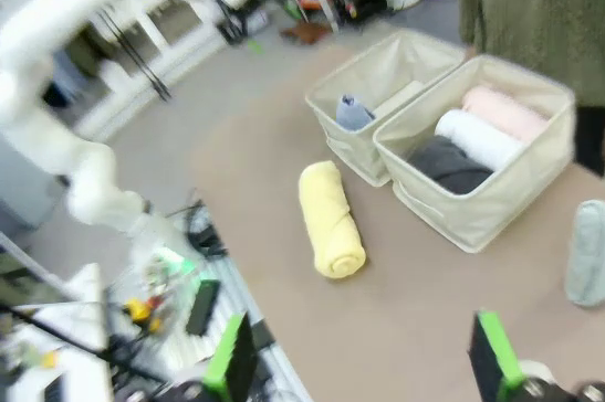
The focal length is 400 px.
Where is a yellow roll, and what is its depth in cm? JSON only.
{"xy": [340, 256], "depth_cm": 62.9}
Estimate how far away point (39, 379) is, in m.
0.914
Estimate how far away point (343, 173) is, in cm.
83.4
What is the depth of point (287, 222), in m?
0.808
